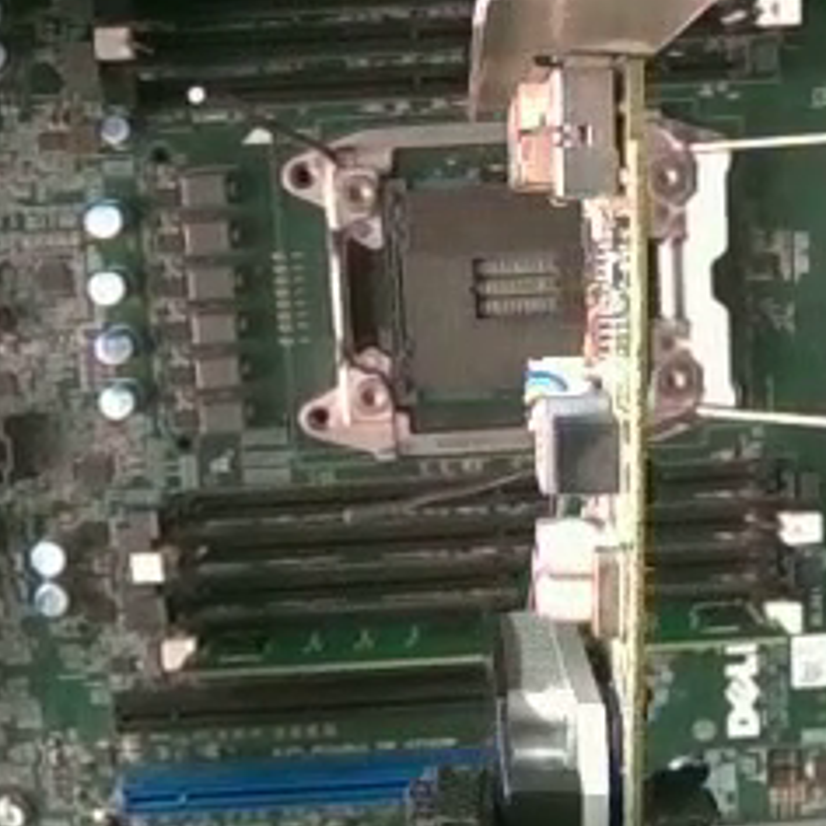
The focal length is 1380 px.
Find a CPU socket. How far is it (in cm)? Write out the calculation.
Pixel: (460, 271)
Edges: (428, 129), (448, 454)
Span in the image = sqrt((448 - 428)**2 + (454 - 129)**2) = 326 px
Actual span ~ 7.5 cm
Distance from the camera = focal length * actual span / span in the image = 1380 * 7.5 / 326 = 31.7 cm
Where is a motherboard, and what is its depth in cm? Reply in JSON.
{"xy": [232, 299], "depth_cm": 31.7}
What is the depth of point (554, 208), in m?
0.316
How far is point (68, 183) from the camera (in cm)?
31.4
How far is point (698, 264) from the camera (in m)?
0.309
